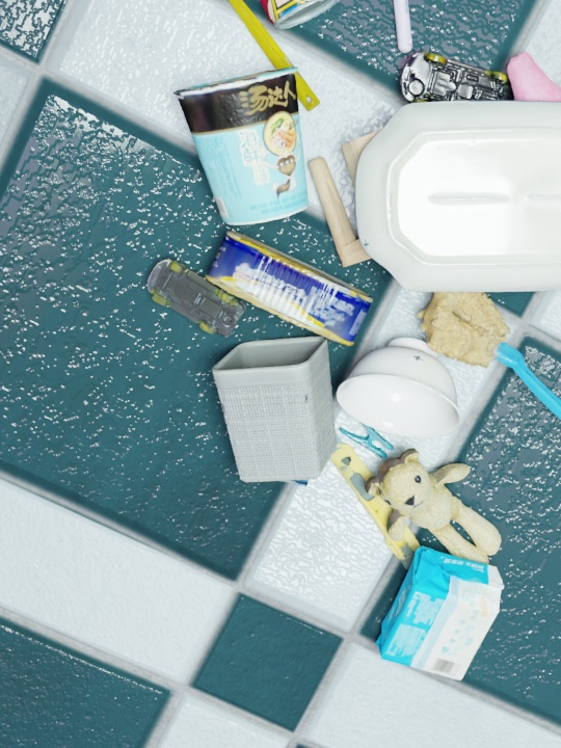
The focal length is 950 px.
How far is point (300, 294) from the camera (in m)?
0.847
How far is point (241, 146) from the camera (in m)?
0.777
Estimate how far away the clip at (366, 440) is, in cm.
93.6
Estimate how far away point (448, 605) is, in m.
0.908
